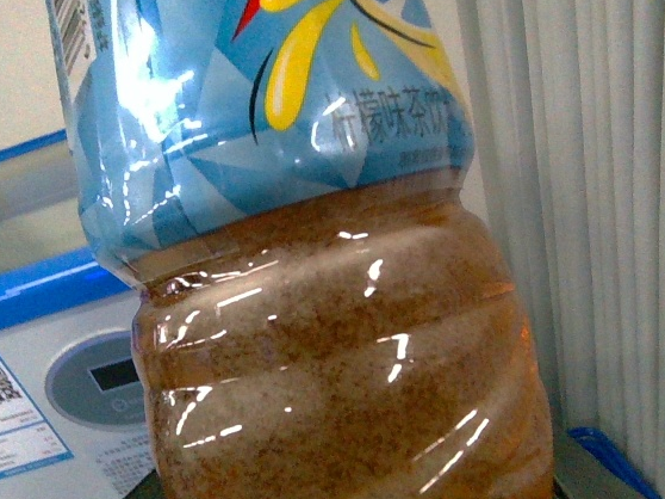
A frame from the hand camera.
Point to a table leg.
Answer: I can't spot any table leg.
What's the distance to the surface at [565, 230] from the camera position?
Answer: Estimated at 23 inches.
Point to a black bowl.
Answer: I can't tell, because I don't see any black bowl.
what's the real distance the pleated white curtain at [607, 209] to the surface at [304, 236]
Answer: 20 inches or so.
